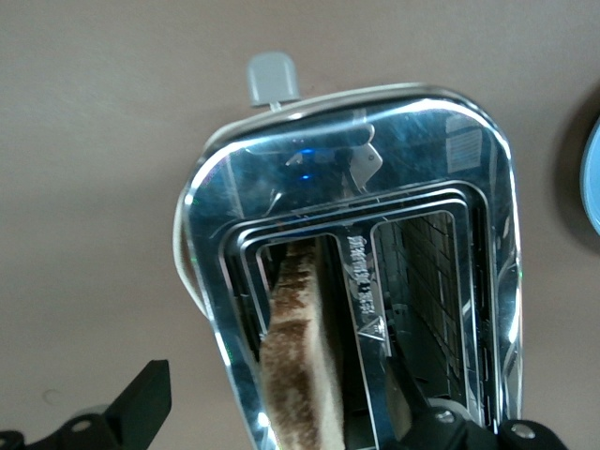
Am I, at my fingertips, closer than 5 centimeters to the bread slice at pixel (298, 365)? Yes
